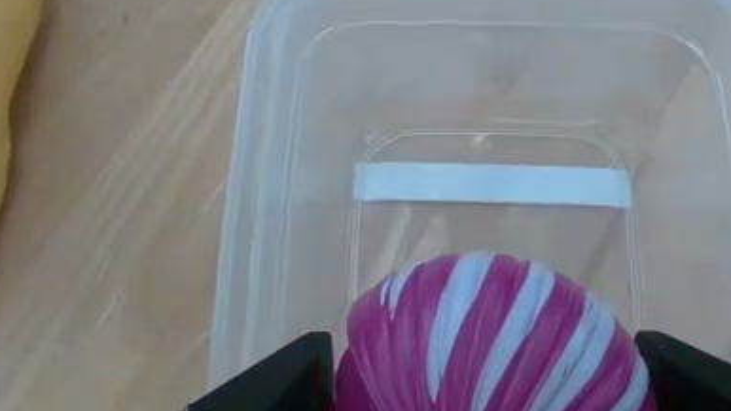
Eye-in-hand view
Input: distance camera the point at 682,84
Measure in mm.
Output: The camera is 185 mm from the point at 682,84.
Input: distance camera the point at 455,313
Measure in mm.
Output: The camera is 86 mm from the point at 455,313.
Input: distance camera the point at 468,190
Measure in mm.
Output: The camera is 180 mm from the point at 468,190.
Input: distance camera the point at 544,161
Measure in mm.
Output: The camera is 182 mm from the point at 544,161.
